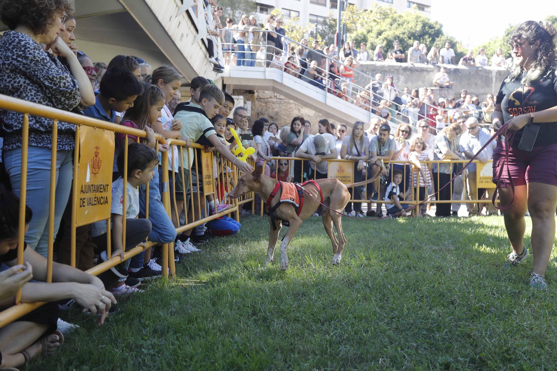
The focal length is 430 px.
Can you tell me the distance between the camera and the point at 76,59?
2857 millimetres

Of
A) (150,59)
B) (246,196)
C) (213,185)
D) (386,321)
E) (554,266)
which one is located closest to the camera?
(386,321)

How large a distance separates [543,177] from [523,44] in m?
1.30

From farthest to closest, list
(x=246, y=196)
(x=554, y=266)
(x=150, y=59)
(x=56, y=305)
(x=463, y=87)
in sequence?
(x=463, y=87)
(x=150, y=59)
(x=246, y=196)
(x=554, y=266)
(x=56, y=305)

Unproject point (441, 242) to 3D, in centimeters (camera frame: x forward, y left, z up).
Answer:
(567, -215, -75)

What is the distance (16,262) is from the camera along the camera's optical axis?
2105 millimetres

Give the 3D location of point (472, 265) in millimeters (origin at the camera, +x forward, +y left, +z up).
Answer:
(4398, -1984, -816)

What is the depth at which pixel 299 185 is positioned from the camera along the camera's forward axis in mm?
4957

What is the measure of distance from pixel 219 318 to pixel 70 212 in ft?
4.12

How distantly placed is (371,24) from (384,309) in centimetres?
4740

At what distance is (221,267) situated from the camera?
14.5 ft

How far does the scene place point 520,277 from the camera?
13.0 ft

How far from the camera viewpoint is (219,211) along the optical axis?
602 cm

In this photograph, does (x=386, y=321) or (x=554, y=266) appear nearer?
(x=386, y=321)

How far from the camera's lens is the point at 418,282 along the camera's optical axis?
12.4ft

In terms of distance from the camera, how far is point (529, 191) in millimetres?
4000

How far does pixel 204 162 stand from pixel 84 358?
324cm

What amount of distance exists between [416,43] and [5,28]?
25874mm

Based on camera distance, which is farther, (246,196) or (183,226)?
(246,196)

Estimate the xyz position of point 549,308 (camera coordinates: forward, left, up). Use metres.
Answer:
(3.18, -2.00, -0.91)

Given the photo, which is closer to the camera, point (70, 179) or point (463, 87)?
point (70, 179)

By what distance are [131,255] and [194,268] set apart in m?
1.15

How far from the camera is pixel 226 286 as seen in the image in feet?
12.1
